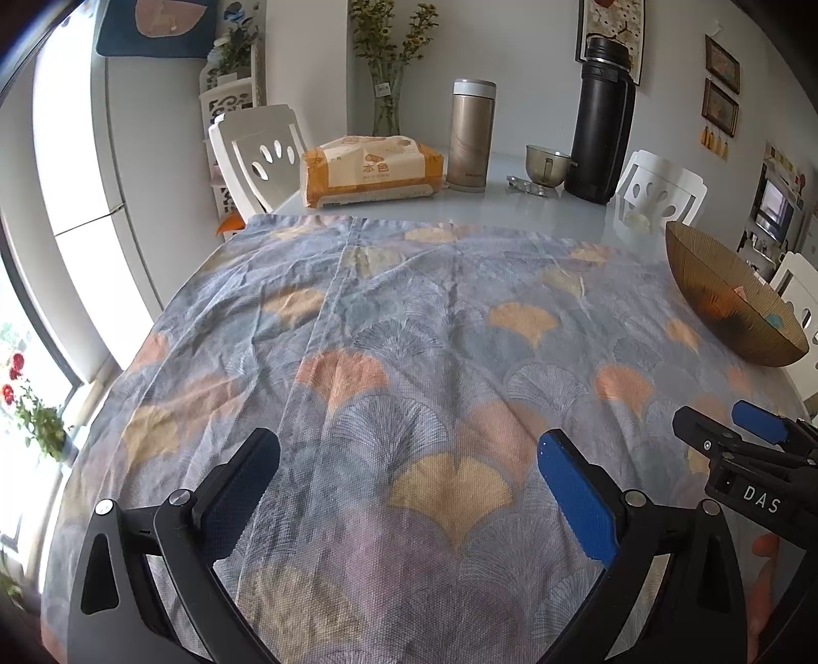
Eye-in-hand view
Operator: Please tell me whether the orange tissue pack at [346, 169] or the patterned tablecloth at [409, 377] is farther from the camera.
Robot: orange tissue pack
